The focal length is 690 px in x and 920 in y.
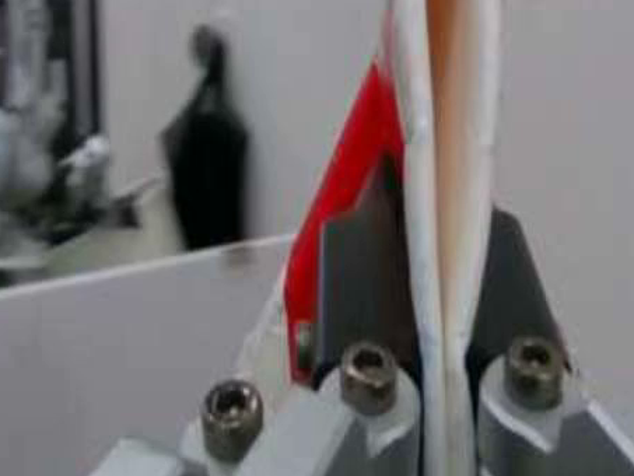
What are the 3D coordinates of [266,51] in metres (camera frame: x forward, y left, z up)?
(1.203, 0.089, 0.248)

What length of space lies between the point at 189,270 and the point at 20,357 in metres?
0.216

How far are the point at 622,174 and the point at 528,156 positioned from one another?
0.117 metres

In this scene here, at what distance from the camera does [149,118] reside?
5.493 feet

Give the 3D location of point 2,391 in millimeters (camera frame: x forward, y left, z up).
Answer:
(800, 360, -131)

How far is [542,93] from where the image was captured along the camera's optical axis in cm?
74.0

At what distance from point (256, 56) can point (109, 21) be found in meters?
0.770

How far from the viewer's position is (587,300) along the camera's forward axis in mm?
718

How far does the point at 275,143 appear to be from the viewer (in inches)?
47.62

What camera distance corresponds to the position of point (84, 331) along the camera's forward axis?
846mm

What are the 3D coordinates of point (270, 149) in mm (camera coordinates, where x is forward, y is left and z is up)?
(1218, 82, 120)

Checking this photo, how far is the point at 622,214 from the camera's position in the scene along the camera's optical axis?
674mm

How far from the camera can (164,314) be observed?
903mm

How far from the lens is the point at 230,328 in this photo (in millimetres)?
961

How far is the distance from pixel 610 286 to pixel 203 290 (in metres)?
0.515

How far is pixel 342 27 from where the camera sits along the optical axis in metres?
1.023
